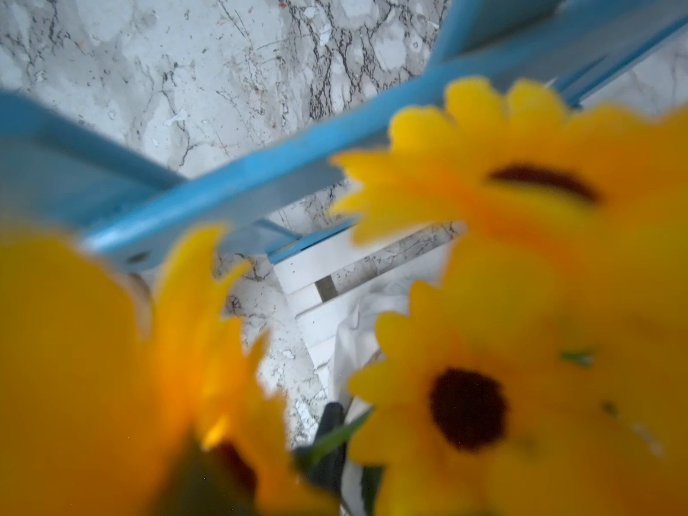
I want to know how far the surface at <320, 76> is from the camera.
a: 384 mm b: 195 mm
b: 195 mm
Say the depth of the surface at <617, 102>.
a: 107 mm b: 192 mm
b: 192 mm
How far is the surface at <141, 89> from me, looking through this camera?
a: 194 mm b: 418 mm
a: 194 mm
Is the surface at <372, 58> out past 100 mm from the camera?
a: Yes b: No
a: Yes
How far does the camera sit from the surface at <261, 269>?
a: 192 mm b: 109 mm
a: 192 mm
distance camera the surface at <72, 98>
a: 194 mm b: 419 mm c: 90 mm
a: 194 mm
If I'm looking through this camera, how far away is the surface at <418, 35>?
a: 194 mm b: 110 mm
a: 194 mm
